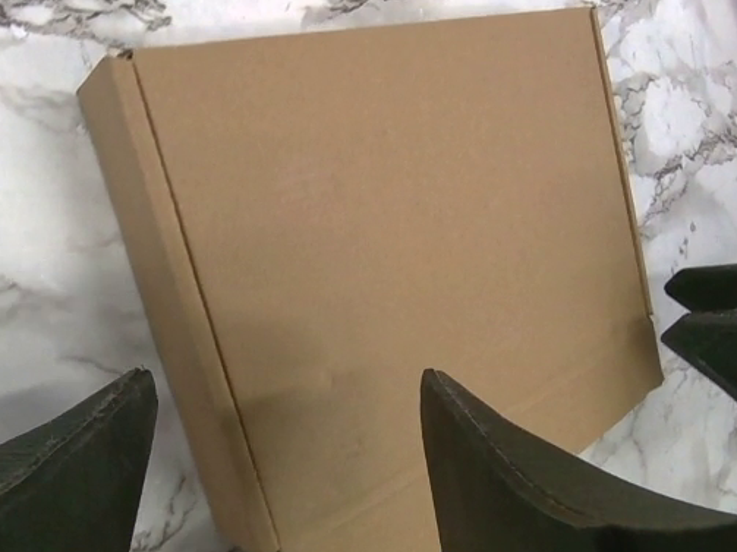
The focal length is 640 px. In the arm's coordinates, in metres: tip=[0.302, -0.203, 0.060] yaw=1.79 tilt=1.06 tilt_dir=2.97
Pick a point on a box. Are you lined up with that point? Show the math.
Box: pixel (368, 192)
Going straight down, the gripper lands at: (254, 380)
Offset right in the image ≈ 0.035 m
Offset up in the image ≈ 0.053 m
Image right, in the arm's axes = (cos(yaw), sin(yaw)) = (cos(1.79), sin(1.79)) = (-0.217, 0.976)
Image up, in the arm's axes = (-sin(yaw), cos(yaw)) = (-0.976, -0.217)
Move = offset right * image right + offset up * image up = 0.035 * (-0.217, 0.976) + 0.053 * (-0.976, -0.217) = (-0.059, 0.023) m
Target = tip + move = (0.302, -0.203) + (-0.059, 0.023) = (0.243, -0.180) m
Distance to move = sqrt((-0.059)^2 + 0.023^2) = 0.063 m
Lined up (within 0.02 m)? 0.063 >= 0.02, so no
